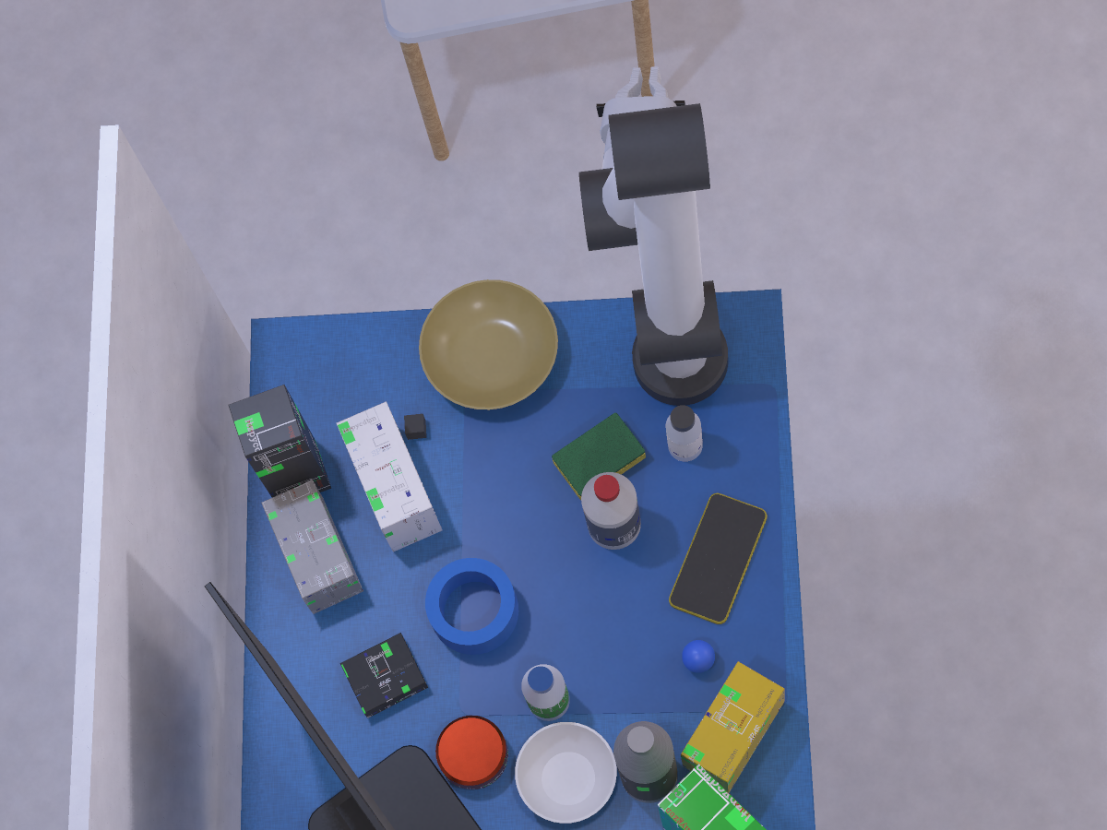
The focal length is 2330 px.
From the lens, the phone at (x=718, y=558) is about 9.4 feet away.
From the lens, pixel (x=482, y=562) is about 9.4 feet away.
From the lens, the bottle at (x=684, y=433) is about 9.3 feet away.
From the lens, the box at (x=312, y=547) is about 9.3 feet away.
From the lens, the block at (x=415, y=426) is about 9.7 feet away.
From the lens, pixel (x=479, y=353) is about 9.8 feet away.
The offset in depth of pixel (x=1091, y=258) relative to pixel (x=728, y=497) is 3.6 feet.
The distance from the camera to pixel (x=1038, y=293) is 13.0 feet.
